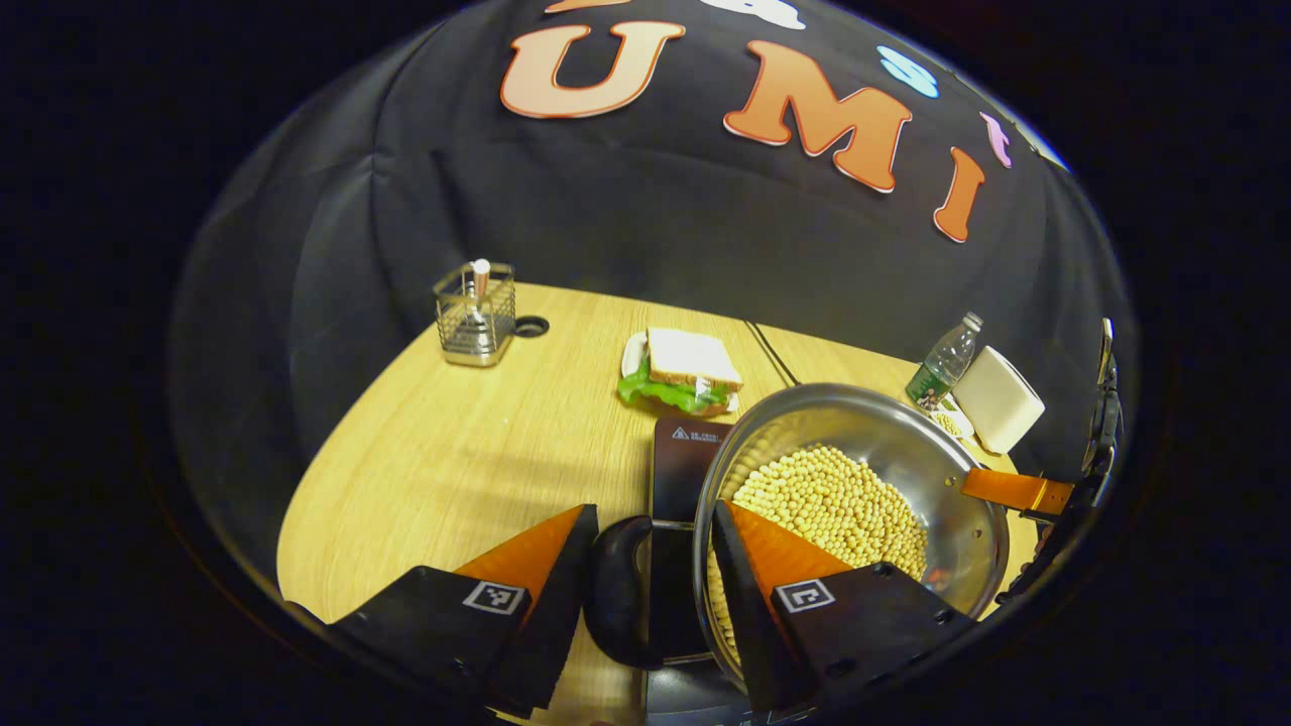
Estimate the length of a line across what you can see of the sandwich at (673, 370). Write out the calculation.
Physical size: about 15.0 cm
Endpoints: (624, 361), (741, 383)
Size in the image = sqrt((741 - 624)^2 + (383 - 361)^2) = 119 px
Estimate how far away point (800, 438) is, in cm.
21.5
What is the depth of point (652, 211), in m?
0.500
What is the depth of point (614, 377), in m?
0.397
